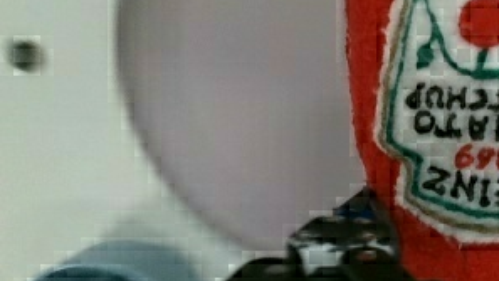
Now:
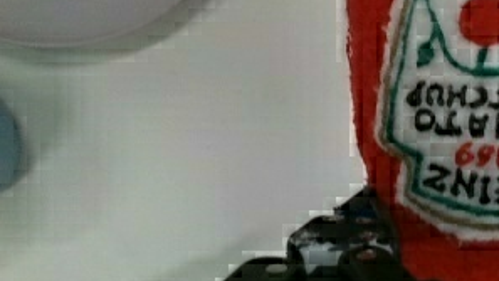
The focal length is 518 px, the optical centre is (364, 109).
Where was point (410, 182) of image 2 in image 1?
moved
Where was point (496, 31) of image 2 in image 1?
moved
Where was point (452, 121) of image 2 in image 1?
moved
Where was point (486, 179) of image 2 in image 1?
moved
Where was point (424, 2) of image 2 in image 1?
moved
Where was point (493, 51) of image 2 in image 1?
moved
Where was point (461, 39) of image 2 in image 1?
moved
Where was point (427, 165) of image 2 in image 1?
moved
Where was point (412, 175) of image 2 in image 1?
moved
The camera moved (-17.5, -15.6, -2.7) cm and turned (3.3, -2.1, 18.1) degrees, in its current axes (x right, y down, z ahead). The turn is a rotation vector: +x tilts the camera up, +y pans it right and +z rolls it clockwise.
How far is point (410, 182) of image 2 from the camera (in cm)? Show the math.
In image 1: it moved, so can't triangulate
Estimated depth ≈ 14.1 cm
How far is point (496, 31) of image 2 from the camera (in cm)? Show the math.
In image 1: it moved, so can't triangulate
Estimated depth ≈ 13.5 cm
